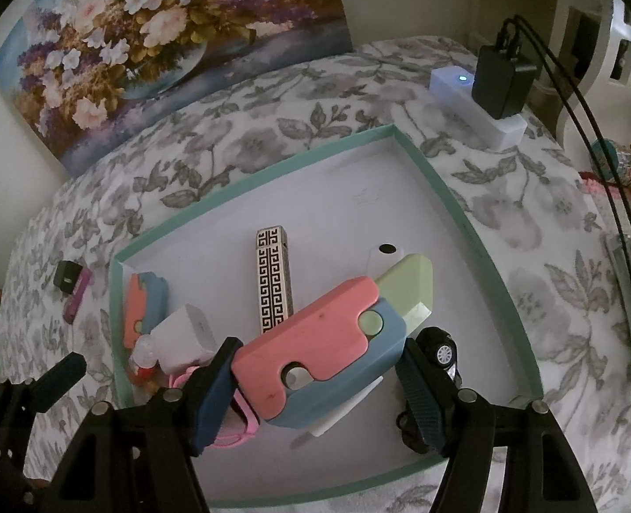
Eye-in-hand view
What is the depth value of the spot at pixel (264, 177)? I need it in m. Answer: 0.211 m
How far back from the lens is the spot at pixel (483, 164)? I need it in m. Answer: 0.201 m
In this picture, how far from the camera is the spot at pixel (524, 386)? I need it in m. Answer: 0.123 m
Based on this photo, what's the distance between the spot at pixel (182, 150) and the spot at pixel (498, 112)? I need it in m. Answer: 0.352 m
